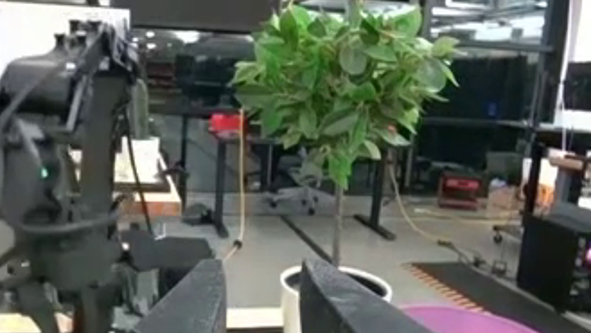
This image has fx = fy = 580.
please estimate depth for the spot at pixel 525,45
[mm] About 4289 millimeters.
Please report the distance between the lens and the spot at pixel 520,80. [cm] About 422.3 centimeters.
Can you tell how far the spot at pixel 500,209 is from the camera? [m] About 4.210 meters.
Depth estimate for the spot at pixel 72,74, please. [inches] About 18.2 inches.
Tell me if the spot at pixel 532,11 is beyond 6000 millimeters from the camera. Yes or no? No.
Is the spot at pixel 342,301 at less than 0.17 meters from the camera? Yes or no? Yes.
